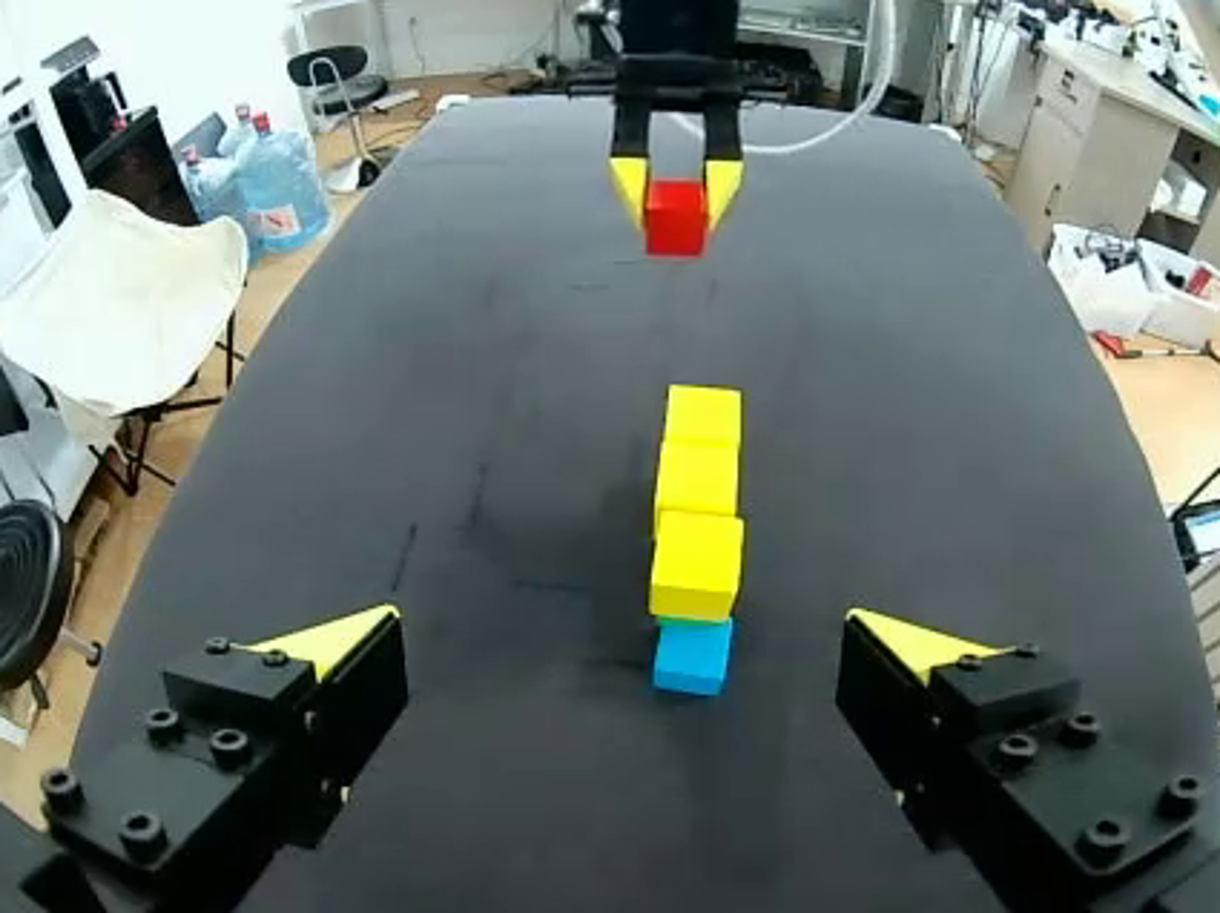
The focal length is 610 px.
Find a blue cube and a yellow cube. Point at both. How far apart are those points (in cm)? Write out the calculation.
Blue cube: at (696, 650), depth: about 23.9 cm
Yellow cube: at (696, 569), depth: about 20.5 cm
Difference in the image plane: about 4.7 cm
Depth difference = 23.9 - 20.5 = 3.4 cm
Distance = sqrt(difference in the image plane^2 + depth difference^2) = sqrt(4.7^2 + 3.4^2) = 5.8 cm
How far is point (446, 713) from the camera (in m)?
0.247
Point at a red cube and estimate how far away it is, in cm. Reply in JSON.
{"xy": [678, 199], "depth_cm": 30.6}
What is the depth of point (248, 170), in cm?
162.6
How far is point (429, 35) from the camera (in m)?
2.835
